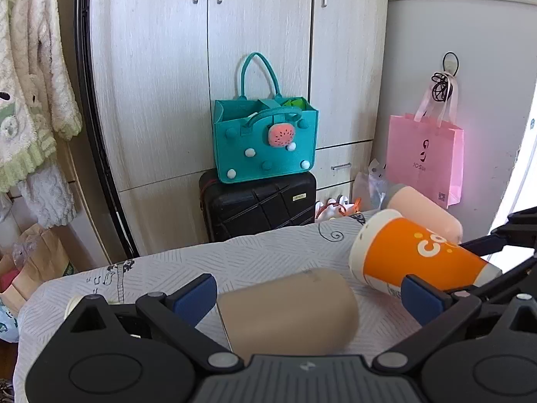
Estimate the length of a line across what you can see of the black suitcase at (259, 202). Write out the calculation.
Actual span: about 35.7 cm
Edges: (200, 206), (315, 200)
Apparent span = sqrt((315 - 200)^2 + (206 - 200)^2) = 115 px
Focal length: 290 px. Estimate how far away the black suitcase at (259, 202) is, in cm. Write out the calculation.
Distance = focal length * actual span / apparent span = 290 * 35.7 / 115 = 90.0 cm
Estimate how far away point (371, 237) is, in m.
0.26
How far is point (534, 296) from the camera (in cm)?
11.7
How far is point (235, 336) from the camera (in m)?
0.18
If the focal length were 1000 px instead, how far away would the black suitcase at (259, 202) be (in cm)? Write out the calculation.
Distance = focal length * actual span / apparent span = 1000 * 35.7 / 115 = 310.4 cm
